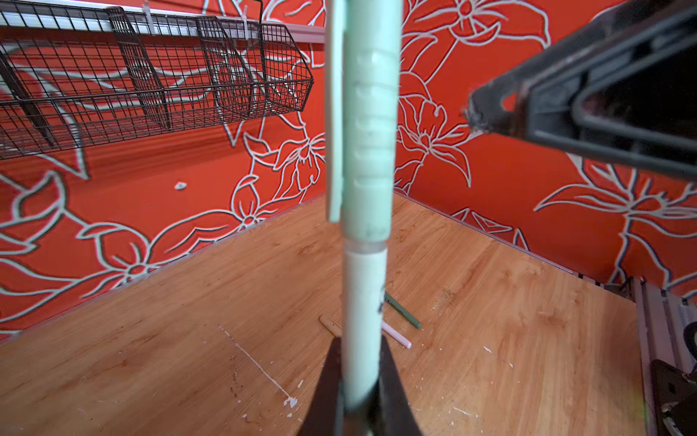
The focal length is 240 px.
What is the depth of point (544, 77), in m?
0.074
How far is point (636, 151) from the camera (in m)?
0.075
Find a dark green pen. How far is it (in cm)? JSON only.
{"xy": [415, 321], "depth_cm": 41.1}
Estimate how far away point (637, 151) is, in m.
0.075
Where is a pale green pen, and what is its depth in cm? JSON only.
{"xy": [364, 23], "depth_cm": 4.9}
